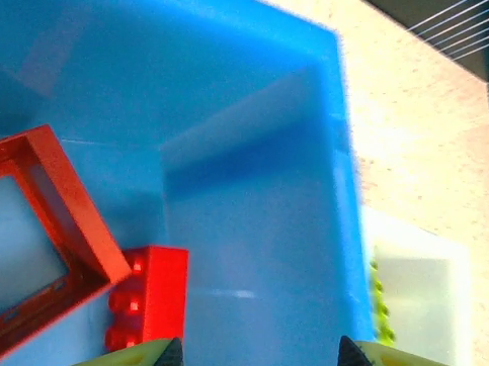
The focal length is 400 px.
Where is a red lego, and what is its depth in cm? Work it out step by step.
Pixel: (147, 302)
Edges: (109, 296), (185, 301)
Apparent size = sqrt((185 - 109)^2 + (301 - 296)^2) = 76 px
Actual size: about 3.3 cm
Distance from the camera = focal length * actual size / apparent size = 400 * 3.3 / 76 = 17.4 cm
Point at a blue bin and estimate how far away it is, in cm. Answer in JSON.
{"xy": [191, 99], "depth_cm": 14.8}
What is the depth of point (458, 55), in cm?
48.6
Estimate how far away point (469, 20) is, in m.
0.417
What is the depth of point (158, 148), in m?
0.199
